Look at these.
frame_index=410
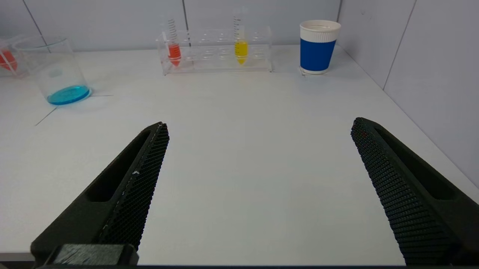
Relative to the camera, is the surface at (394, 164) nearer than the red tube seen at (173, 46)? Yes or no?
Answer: yes
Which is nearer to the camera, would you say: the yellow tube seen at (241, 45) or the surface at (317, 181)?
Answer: the surface at (317, 181)
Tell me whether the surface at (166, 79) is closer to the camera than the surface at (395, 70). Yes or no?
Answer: no
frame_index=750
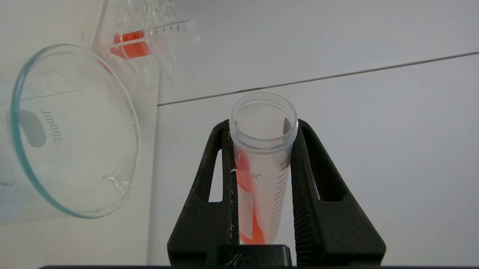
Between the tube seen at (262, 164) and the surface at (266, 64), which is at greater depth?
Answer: the surface at (266, 64)
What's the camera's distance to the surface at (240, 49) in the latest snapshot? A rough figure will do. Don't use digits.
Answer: four hundred eighty-six millimetres
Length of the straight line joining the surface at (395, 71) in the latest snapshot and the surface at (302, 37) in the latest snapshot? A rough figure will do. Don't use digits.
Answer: one hundred seventy-seven millimetres
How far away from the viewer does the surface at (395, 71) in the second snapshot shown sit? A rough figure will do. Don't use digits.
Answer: four hundred nineteen millimetres
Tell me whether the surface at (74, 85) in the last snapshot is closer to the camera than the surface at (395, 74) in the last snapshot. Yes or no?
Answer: yes
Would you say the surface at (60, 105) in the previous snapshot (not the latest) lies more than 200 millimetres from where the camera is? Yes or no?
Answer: yes
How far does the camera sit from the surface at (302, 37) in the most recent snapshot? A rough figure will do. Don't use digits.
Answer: four hundred seventy-seven millimetres
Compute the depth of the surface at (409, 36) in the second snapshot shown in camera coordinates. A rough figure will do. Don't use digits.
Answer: four hundred forty-three millimetres
